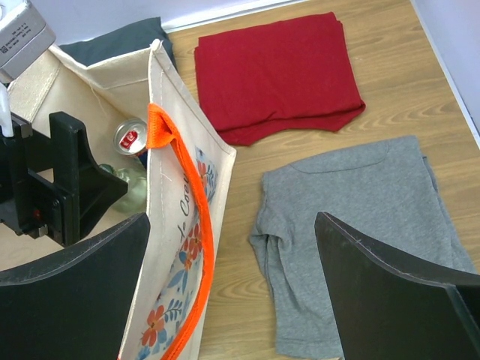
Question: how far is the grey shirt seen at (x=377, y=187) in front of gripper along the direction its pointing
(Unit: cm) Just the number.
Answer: 17.6

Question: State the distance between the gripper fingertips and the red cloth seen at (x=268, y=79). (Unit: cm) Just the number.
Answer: 41.9

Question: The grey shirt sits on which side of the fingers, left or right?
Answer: right

